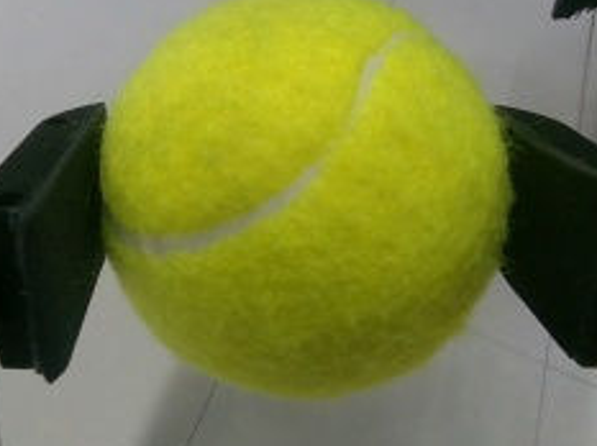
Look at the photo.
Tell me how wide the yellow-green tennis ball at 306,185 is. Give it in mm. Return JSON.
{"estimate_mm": 54}
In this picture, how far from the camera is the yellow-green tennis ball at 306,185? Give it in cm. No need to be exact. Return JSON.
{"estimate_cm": 6}
